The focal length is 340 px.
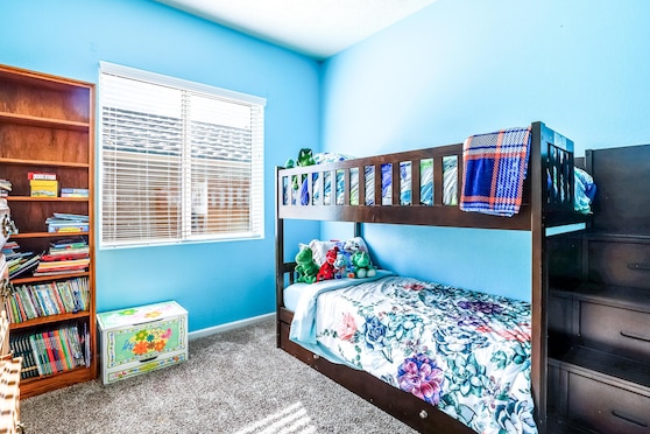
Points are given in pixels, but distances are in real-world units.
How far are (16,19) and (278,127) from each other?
2012mm

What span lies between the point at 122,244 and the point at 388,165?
2.05 metres

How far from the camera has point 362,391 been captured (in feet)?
6.63

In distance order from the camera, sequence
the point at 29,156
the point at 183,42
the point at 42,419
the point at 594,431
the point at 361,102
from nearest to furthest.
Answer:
1. the point at 594,431
2. the point at 42,419
3. the point at 29,156
4. the point at 183,42
5. the point at 361,102

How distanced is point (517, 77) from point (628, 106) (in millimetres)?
650

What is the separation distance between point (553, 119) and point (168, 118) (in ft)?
9.16

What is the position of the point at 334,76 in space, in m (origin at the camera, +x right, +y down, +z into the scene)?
(0.10, -1.51, 3.63)

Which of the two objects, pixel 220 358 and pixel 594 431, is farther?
pixel 220 358

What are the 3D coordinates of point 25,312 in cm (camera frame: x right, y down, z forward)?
(-179, 57, 196)

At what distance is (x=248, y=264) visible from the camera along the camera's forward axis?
127 inches

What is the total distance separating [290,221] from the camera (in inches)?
138

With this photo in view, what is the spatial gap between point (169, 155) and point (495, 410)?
2725 millimetres

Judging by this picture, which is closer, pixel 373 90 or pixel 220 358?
pixel 220 358

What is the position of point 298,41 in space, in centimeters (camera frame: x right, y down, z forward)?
(-26, -172, 331)

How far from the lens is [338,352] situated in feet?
7.02

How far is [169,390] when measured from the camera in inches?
81.6

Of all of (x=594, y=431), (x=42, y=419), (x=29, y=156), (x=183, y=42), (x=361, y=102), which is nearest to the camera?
(x=594, y=431)

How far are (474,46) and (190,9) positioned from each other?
2.26 meters

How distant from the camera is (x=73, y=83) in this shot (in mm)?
2069

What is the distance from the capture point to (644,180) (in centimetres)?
179

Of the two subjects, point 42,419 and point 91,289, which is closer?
point 42,419

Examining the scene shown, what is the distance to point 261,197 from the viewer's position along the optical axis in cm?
330

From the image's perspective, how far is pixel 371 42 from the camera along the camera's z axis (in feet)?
10.7
